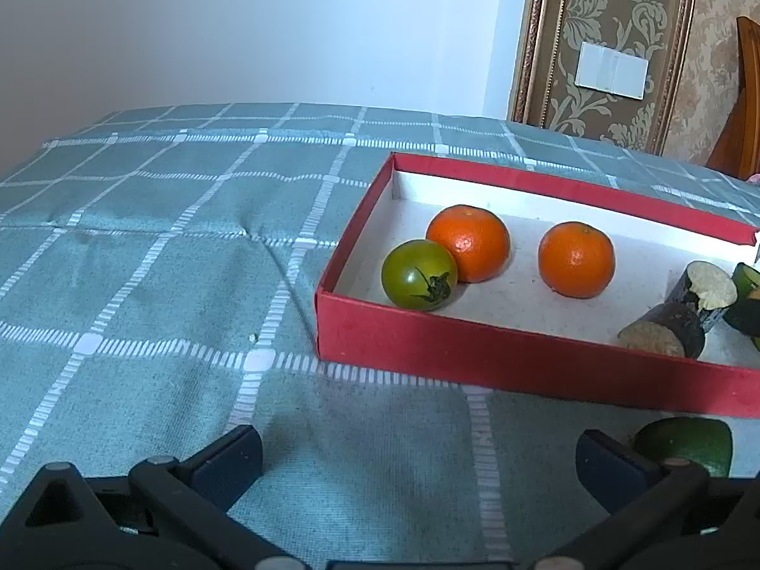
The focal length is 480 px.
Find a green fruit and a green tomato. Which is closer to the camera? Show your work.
Green fruit: pixel (700, 441), depth ≈ 14.8 cm
Green tomato: pixel (420, 271), depth ≈ 21.0 cm
Comparison: 14.8 < 21.0
Closer to the camera: green fruit
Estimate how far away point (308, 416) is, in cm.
17.1
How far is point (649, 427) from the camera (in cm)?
16.6
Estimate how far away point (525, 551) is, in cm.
13.6
